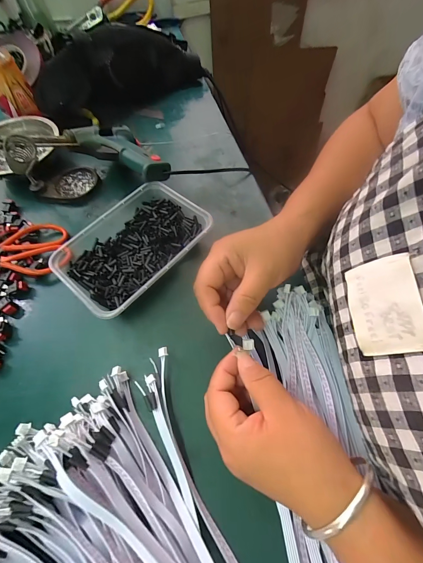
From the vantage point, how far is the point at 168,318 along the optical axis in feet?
0.98

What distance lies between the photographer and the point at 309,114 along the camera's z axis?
0.89 meters

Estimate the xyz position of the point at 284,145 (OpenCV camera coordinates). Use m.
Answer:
(0.262, -0.493, 0.976)

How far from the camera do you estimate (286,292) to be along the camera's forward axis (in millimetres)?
244

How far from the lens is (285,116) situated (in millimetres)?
868

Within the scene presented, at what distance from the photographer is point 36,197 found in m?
0.38

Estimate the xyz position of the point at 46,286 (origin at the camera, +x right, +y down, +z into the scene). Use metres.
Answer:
(-0.201, 0.006, 0.323)

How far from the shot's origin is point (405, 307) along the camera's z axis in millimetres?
156

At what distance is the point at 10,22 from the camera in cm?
50.9

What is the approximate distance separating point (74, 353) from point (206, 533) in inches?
7.83

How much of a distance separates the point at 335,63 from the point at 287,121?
0.18 m

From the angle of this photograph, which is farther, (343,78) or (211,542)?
(343,78)

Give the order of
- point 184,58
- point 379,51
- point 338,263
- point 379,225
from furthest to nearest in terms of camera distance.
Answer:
1. point 379,51
2. point 184,58
3. point 338,263
4. point 379,225

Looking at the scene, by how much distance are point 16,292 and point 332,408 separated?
1.154ft

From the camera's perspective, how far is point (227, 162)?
410 millimetres

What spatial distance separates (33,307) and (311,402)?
12.14 inches

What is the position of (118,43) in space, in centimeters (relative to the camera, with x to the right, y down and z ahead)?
(-14.4, -36.6, 40.8)

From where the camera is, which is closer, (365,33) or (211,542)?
(211,542)

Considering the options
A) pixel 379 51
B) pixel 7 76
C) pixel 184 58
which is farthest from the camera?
pixel 379 51

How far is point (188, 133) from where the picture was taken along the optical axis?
17.30 inches

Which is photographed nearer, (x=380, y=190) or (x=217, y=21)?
(x=380, y=190)

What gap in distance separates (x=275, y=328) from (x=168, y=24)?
68.4 cm

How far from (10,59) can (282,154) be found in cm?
84.0
